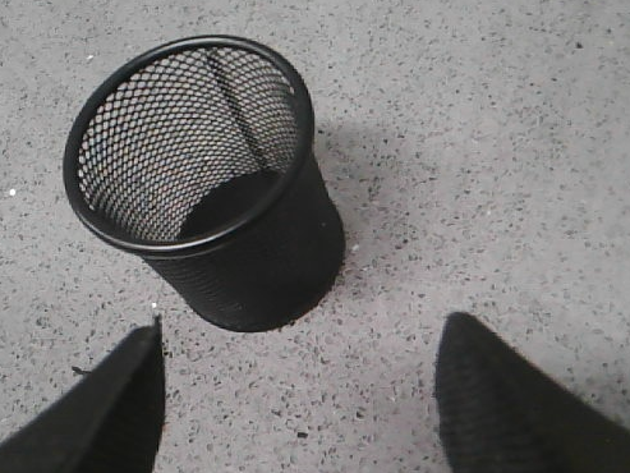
1. distance camera the surface at (x=353, y=35)
A rough figure will do.
The depth is 34 cm.
2. distance camera the surface at (x=413, y=110)
A rough figure will do.
31 cm.
3. What's the depth to the surface at (x=396, y=380)? A rough figure will do.
I'd say 25 cm.
4. Depth estimate for the surface at (x=473, y=281), please. A rough figure will do.
Close to 27 cm.
